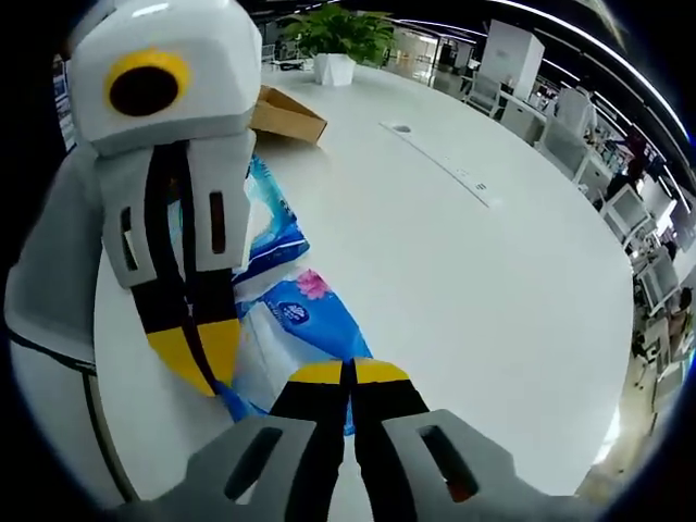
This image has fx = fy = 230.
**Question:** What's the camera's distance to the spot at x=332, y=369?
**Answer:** The distance from the camera to the spot at x=332, y=369 is 91 mm.

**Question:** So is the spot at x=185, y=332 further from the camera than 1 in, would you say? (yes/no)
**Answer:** Yes.

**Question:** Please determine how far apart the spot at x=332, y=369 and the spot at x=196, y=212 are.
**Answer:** The 3D distance between the spot at x=332, y=369 and the spot at x=196, y=212 comes to 89 mm.

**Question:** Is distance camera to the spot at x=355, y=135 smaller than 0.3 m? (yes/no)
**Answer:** No.

